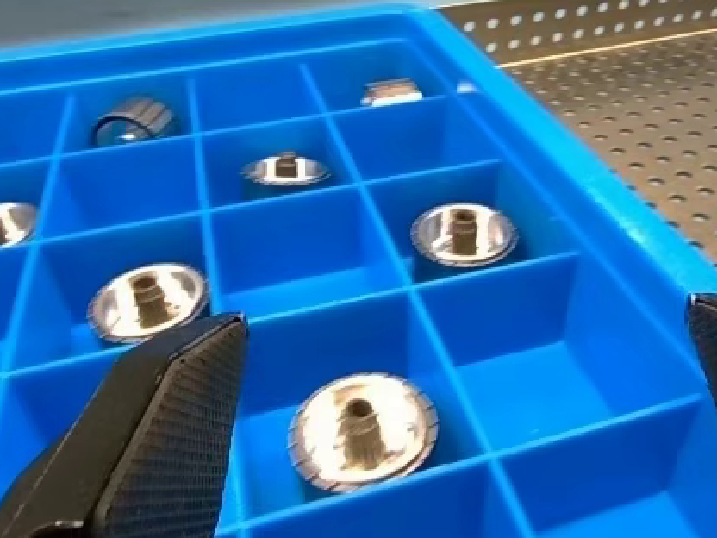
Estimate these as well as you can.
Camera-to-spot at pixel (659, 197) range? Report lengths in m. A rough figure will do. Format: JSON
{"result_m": 0.30}

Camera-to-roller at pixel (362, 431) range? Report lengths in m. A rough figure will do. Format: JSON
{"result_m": 0.16}

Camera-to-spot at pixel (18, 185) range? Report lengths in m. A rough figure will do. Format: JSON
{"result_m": 0.25}

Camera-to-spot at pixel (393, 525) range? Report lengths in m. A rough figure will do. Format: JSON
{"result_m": 0.15}

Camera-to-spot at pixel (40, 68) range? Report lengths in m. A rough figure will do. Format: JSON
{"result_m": 0.29}

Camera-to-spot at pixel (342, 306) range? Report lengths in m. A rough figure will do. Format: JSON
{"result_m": 0.19}

